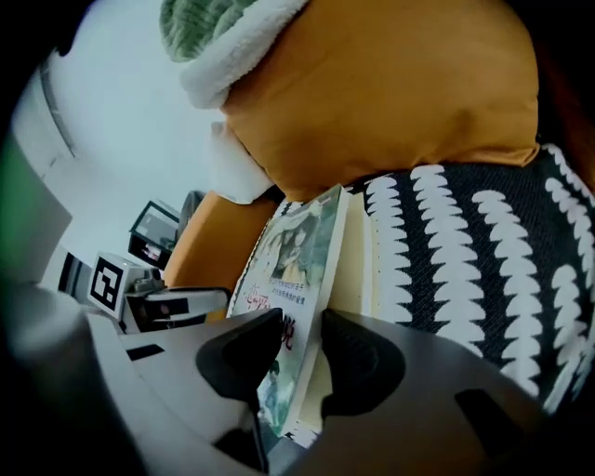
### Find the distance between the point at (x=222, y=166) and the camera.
303 millimeters.

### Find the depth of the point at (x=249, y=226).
420 millimeters.

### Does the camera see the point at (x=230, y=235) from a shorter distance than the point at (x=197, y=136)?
Yes.

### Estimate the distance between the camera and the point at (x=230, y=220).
377 millimeters.

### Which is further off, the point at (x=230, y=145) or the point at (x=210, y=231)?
The point at (x=210, y=231).

